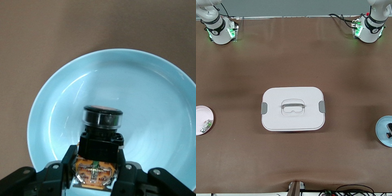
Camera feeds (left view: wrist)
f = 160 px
Operator: Say the depth of the light blue plate at (157, 102). [centimetres] Round it. Spell it out.
Robot: sixteen centimetres
Operator: What's the depth of the orange switch at (100, 139) in this frame in centimetres? Round it. Spell it out.
Robot: thirteen centimetres
Operator: Along the viewing direction, how far away is the surface at (28, 99) in centimetres? Round it. Spell it out.
Robot: eighteen centimetres
Operator: How far off is the surface at (128, 167) from whoever took this picture in centimetres? Round it. Spell it out.
Robot: twelve centimetres
